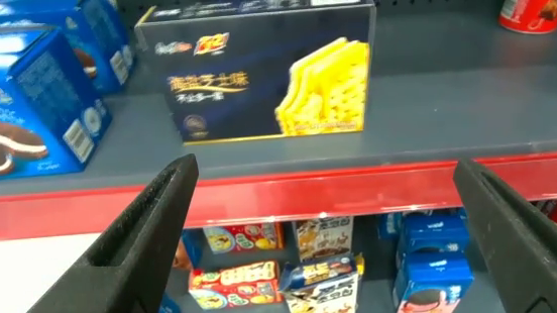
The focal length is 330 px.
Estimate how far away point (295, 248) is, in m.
0.67
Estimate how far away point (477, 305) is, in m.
0.58
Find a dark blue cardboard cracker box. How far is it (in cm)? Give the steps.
Position in the image: (42, 112)
Endpoints: (43, 26), (43, 174)
Apparent size = 174 - 26 = 148 px
True size ≈ 11.7 cm
Distance from the camera = focal length · true size / apparent size = 330 · 11.7 / 148 = 26.1 cm
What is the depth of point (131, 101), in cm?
34.8
